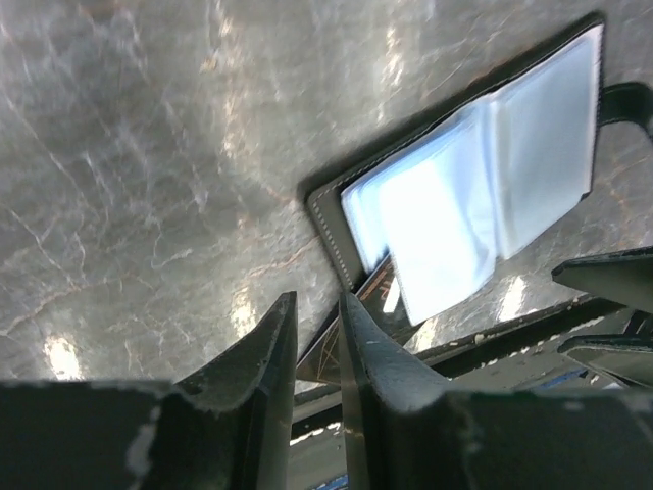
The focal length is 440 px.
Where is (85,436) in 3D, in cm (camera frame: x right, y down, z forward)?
(-1.7, 1.3, 3.1)

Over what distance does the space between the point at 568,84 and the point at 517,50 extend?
33mm

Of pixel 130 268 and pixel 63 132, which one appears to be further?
pixel 130 268

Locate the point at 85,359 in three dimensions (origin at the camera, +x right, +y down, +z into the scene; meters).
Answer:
(-0.088, 0.042, 0.160)

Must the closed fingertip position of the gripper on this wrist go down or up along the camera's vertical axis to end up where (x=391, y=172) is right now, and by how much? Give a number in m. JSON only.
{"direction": "up", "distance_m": 0.047}

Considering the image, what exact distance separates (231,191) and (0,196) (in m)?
0.07

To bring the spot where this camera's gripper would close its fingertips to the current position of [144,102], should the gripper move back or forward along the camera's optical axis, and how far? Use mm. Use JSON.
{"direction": "back", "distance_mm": 22}

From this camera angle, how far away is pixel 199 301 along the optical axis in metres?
0.17

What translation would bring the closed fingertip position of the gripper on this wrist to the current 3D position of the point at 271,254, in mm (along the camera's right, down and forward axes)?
(-19, -15, 27)

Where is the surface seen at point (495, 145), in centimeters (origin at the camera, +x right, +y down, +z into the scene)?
(7.3, -4.3, 19.1)

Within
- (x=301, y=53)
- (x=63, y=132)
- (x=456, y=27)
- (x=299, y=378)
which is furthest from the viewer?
(x=299, y=378)

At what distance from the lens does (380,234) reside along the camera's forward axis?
187mm

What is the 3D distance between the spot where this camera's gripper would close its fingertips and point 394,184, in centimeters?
5.9

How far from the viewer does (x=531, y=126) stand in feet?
0.65

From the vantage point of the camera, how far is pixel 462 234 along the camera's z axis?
0.21 meters

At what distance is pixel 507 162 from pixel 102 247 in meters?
0.17

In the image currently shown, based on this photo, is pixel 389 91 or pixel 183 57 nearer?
pixel 183 57

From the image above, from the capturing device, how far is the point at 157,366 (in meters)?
0.18

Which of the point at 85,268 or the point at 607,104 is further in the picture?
the point at 607,104

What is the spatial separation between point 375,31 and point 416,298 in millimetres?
125

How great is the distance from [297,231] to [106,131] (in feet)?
0.25

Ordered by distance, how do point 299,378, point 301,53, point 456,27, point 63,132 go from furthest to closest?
point 299,378 > point 456,27 > point 301,53 > point 63,132

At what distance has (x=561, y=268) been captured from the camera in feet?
0.71

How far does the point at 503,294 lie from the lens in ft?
0.90

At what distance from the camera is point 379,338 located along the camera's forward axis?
0.10 m

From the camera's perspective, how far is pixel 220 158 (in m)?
0.15

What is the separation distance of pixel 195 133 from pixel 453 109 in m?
0.10
